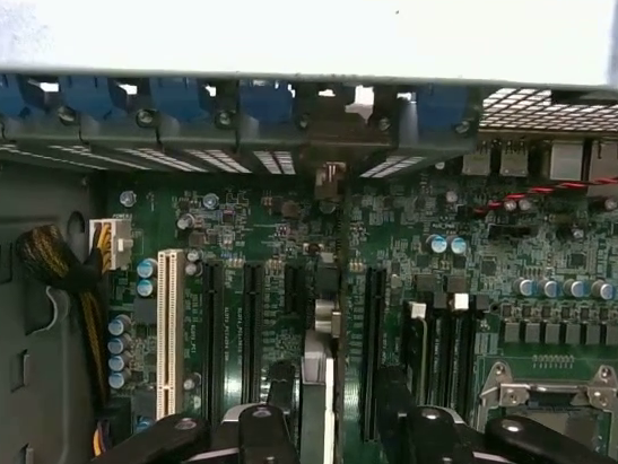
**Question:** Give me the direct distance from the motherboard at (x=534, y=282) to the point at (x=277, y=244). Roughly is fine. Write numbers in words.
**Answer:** one hundred thirty-three millimetres

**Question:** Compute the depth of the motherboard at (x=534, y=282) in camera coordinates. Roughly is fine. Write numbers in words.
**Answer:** two hundred twenty-six millimetres

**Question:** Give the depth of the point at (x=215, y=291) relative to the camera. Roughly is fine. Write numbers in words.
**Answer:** two hundred nineteen millimetres

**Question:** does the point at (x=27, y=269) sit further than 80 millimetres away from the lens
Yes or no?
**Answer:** yes

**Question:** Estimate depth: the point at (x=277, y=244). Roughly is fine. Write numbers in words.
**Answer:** two hundred twenty-four millimetres

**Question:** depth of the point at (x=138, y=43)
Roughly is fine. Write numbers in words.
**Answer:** seventy-three millimetres

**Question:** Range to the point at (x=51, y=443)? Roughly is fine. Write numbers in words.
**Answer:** one hundred eighty-nine millimetres

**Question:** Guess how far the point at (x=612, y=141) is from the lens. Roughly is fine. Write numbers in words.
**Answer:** one hundred ninety-four millimetres

